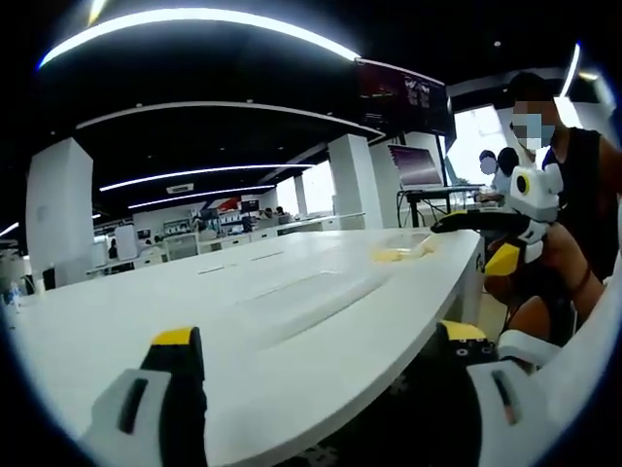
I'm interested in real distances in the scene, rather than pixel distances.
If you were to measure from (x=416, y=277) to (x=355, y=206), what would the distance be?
4463 millimetres

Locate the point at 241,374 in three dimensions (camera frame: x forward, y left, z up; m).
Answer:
(0.129, 0.060, -0.114)

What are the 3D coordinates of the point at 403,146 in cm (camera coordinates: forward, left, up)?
(91.9, -45.2, 44.4)

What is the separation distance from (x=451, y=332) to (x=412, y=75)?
1184mm

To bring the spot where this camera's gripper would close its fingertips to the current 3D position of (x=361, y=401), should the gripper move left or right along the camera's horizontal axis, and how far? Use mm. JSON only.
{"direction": "right", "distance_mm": 32}

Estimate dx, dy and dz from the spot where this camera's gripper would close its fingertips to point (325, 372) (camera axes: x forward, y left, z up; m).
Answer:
(0.002, -0.009, -0.052)

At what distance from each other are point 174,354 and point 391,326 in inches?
6.89

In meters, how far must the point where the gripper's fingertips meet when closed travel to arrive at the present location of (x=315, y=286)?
0.203

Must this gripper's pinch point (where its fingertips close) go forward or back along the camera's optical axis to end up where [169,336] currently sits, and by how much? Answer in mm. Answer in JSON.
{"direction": "back", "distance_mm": 50}

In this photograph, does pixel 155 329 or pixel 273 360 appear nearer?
pixel 273 360

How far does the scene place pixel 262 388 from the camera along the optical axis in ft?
0.368

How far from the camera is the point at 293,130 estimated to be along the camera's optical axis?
13.213ft

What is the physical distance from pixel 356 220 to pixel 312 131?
7.350 feet

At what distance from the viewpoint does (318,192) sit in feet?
19.077

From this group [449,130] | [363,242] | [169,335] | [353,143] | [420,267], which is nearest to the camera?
[169,335]

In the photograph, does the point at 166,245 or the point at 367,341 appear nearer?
the point at 367,341

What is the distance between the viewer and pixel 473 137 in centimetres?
308.4

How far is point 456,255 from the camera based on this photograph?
0.318 meters

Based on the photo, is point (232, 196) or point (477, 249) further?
point (232, 196)

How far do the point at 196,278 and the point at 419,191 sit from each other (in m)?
0.847

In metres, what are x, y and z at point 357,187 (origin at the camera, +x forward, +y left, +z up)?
(4.492, -0.931, 1.028)

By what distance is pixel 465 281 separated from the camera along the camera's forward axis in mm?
262

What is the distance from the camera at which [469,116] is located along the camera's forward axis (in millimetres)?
2979

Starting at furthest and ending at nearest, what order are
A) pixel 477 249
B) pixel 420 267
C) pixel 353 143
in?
1. pixel 353 143
2. pixel 477 249
3. pixel 420 267

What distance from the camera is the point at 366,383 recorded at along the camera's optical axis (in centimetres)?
10.6

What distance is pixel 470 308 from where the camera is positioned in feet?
1.209

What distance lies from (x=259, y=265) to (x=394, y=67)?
1.071 metres
